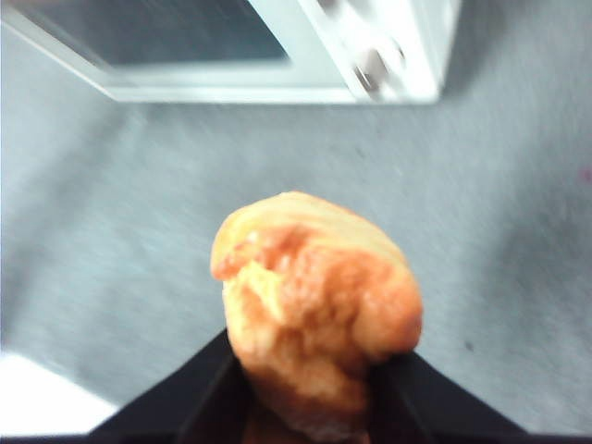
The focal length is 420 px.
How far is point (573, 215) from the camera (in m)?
0.264
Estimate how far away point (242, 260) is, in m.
0.085
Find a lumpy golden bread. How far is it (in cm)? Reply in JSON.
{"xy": [314, 311], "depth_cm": 7.9}
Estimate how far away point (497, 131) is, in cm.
30.0
